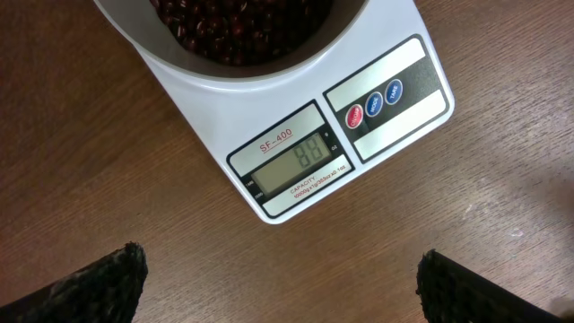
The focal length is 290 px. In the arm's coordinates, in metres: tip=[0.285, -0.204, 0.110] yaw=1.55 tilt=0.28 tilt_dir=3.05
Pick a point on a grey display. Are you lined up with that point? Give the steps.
Grey display: pixel (301, 166)
Spot straight below the gripper: (283, 185)
Gap right in the picture ~ 0.012 m
Gap up in the picture ~ 0.013 m
Picture right, in the arm's axes = (cos(yaw), sin(yaw)) = (cos(1.55), sin(1.55)) = (0.021, 1.000)
Picture up, in the arm's axes = (-sin(yaw), cos(yaw)) = (-1.000, 0.021)
Move = gap right * picture right + gap up * picture up = 0.012 * (0.021, 1.000) + 0.013 * (-1.000, 0.021) = (-0.013, 0.012) m
New position = tip + move = (0.285, -0.204) + (-0.013, 0.012) = (0.272, -0.192) m
Distance to move = sqrt((-0.013)**2 + 0.012**2) = 0.018 m
Lined up (within 0.02 m)? 0.018 < 0.02, so yes
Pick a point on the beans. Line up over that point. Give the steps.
Beans: pixel (233, 26)
Spot straight below the gripper: (283, 185)
Gap right in the picture ~ -0.026 m
Gap up in the picture ~ 0.091 m
Picture right, in the arm's axes = (cos(yaw), sin(yaw)) = (cos(1.55), sin(1.55)) = (0.021, 1.000)
Picture up, in the arm's axes = (-sin(yaw), cos(yaw)) = (-1.000, 0.021)
Move = gap right * picture right + gap up * picture up = -0.026 * (0.021, 1.000) + 0.091 * (-1.000, 0.021) = (-0.092, -0.024) m
New position = tip + move = (0.285, -0.204) + (-0.092, -0.024) = (0.193, -0.228) m
Distance to move = sqrt((-0.092)**2 + (-0.024)**2) = 0.095 m
Lined up to begin with (within 0.02 m)? 0.095 >= 0.02, so no
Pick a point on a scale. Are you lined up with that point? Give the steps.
Scale: pixel (395, 135)
Spot straight below the gripper: (283, 185)
Gap right in the picture ~ 0.074 m
Gap up in the picture ~ 0.036 m
Picture right, in the arm's axes = (cos(yaw), sin(yaw)) = (cos(1.55), sin(1.55)) = (0.021, 1.000)
Picture up, in the arm's axes = (-sin(yaw), cos(yaw)) = (-1.000, 0.021)
Move = gap right * picture right + gap up * picture up = 0.074 * (0.021, 1.000) + 0.036 * (-1.000, 0.021) = (-0.034, 0.075) m
New position = tip + move = (0.285, -0.204) + (-0.034, 0.075) = (0.251, -0.129) m
Distance to move = sqrt((-0.034)**2 + 0.075**2) = 0.082 m
Lined up (within 0.02 m)? 0.082 >= 0.02, so no
